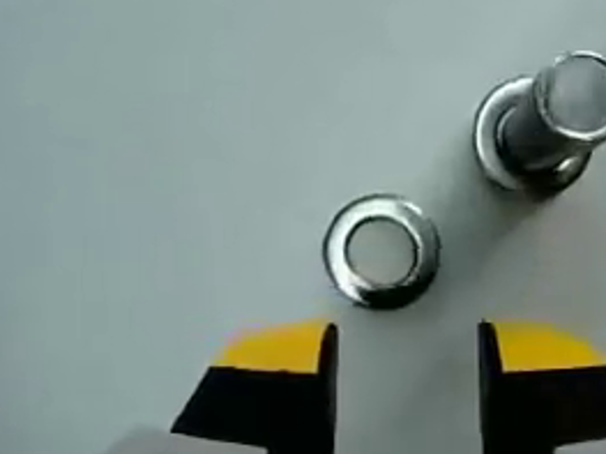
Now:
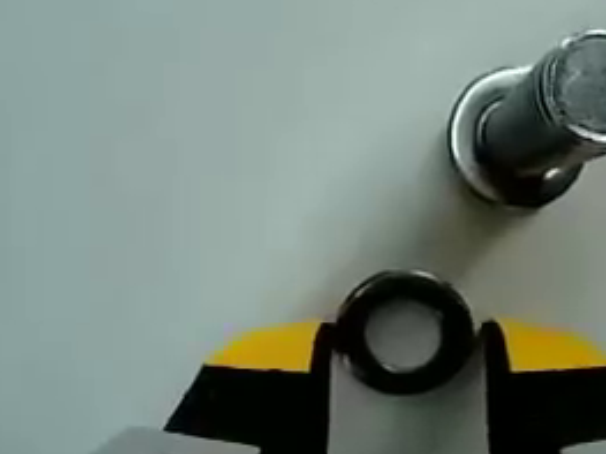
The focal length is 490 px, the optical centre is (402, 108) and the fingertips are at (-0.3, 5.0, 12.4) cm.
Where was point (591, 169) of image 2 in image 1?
[592, 161]
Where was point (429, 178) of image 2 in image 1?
[454, 173]
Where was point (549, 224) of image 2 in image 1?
[562, 213]
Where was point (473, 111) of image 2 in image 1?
[493, 115]
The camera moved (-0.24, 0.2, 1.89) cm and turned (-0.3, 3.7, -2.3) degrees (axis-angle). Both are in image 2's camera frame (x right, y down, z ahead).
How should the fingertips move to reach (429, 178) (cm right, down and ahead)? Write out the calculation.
Match in image 1: (454, 173)
Lens distortion: small
Without the rotation = (454, 173) rotated by (0.3, -3.7, 2.3) degrees = (420, 171)
Disparity in x = 420 − 429 = -9 px, too small to triangulate
Depth ≈ 13.4 cm
Right of the camera = (x − centre x) × depth / focal length = (429 − 402) × 13.4 / 490 = 0.7 cm
Down from the camera = (y − centre y) × depth / focal length = (178 − 108) × 13.4 / 490 = 1.9 cm
Offset = (right, down, depth) − fingertips = (0.7, 1.9, 13.4) − (-0.3, 5.0, 12.4) = (1.0, -3.1, 1.0) cm
Between the fingers? no
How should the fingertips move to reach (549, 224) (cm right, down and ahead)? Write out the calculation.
Match in image 1: (562, 213)
Lens distortion: small
Without the rotation = (562, 213) rotated by (0.3, -3.7, 2.3) degrees = (523, 214)
Disparity in x = 523 − 549 = -26 px
Pixels from centre = 523 − 402 = 121 px
Depth = (focal length × move right − pixels from centre × move ahead) / disparity = (490 × (-0.24) − 121 × 1.89) / (-26) = (-117.6 − 228.69) / (-26) = -346.29 / (-26) = 13.3 cm
Right of the camera ≈ 4.2 cm
Down from the camera ≈ 3.3 cm
Offset = (right, down, depth) − fingertips = (4.2, 3.3, 13.3) − (-0.3, 5.0, 12.4) = (4.5, -1.7, 0.9) cm
Between the fingers? maybe
